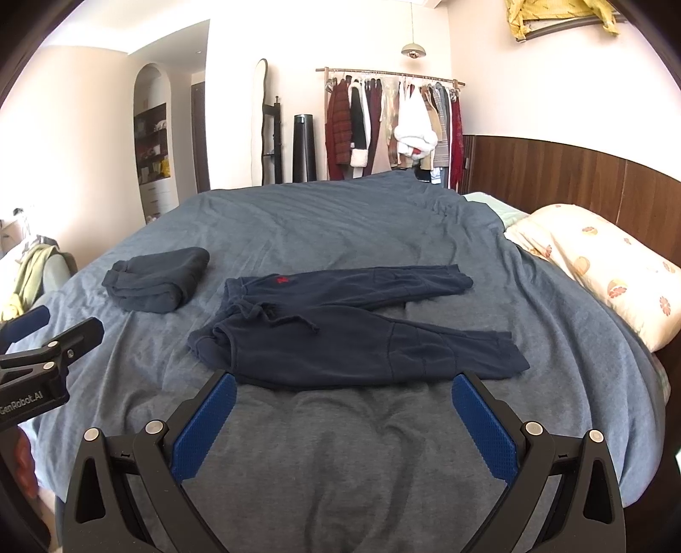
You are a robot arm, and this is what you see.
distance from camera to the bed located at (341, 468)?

Looks like 0.203 metres.

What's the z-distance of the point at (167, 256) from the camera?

It's 0.500 metres away.

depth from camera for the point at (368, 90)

Approximately 1.280 metres.

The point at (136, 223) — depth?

Around 1.943 metres.

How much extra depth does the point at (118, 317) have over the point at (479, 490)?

by 0.236 metres

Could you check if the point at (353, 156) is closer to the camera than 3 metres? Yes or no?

yes

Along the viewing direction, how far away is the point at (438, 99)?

That's 1.272 metres.

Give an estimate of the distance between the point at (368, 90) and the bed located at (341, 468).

It comes to 1.794 metres.

